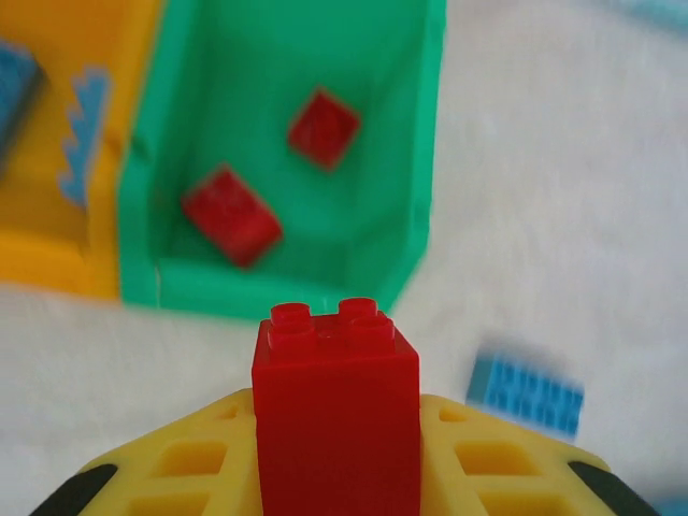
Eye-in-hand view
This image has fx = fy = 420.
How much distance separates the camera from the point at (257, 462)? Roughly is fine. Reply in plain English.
The point at (257, 462) appears at a camera distance of 65 mm.
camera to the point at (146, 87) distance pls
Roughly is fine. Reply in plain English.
The range from the camera to the point at (146, 87) is 159 mm.
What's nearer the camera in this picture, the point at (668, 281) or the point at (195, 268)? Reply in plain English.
Between the point at (668, 281) and the point at (195, 268), the lens is nearest to the point at (195, 268).
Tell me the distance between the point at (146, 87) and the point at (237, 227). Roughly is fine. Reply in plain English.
Measured in 3D, the distance from the point at (146, 87) to the point at (237, 227) is 77 mm.
